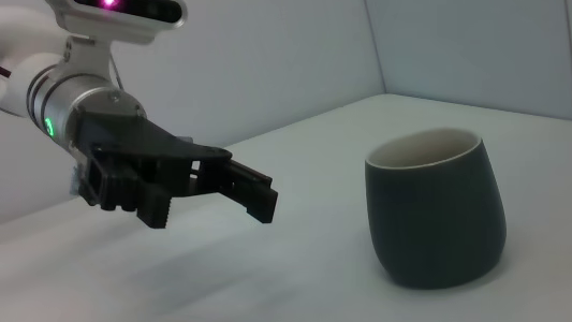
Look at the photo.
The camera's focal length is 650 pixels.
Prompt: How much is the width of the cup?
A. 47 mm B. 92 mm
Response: B

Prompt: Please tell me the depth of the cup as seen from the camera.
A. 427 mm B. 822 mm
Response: A

